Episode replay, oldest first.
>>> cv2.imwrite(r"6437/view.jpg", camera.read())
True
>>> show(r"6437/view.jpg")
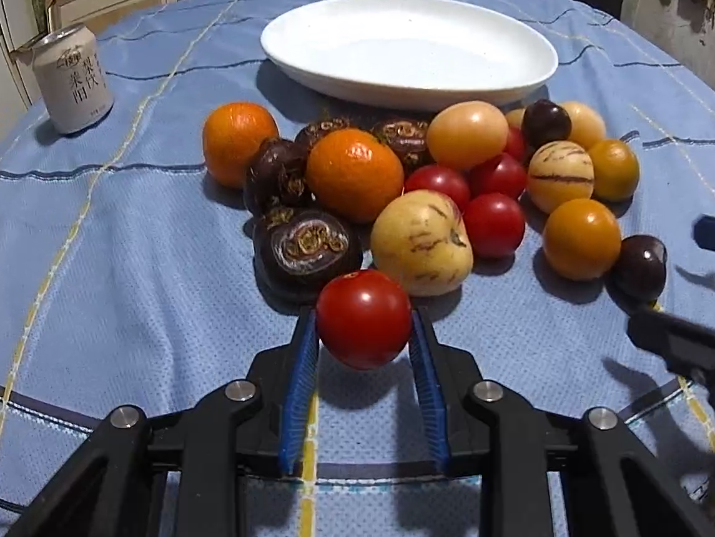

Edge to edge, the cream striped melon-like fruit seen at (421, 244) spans 3.8 cm.
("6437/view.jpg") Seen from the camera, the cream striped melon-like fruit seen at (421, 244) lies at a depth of 13.4 cm.
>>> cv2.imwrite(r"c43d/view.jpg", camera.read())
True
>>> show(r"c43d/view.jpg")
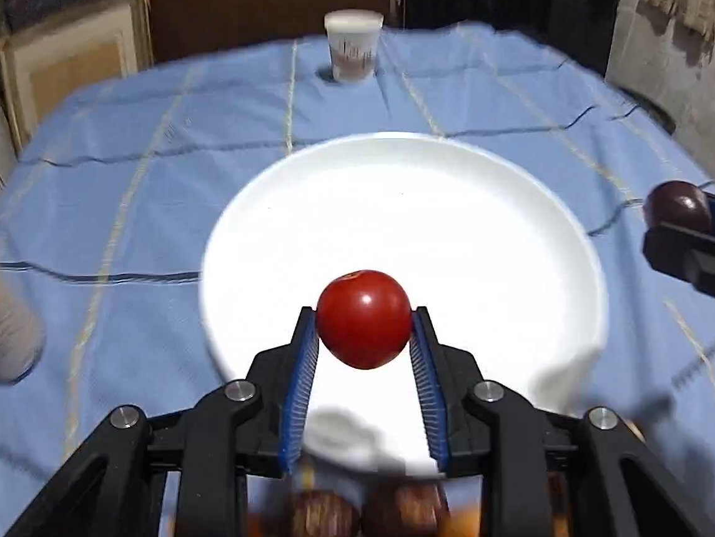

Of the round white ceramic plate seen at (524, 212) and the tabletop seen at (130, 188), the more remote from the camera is the tabletop.
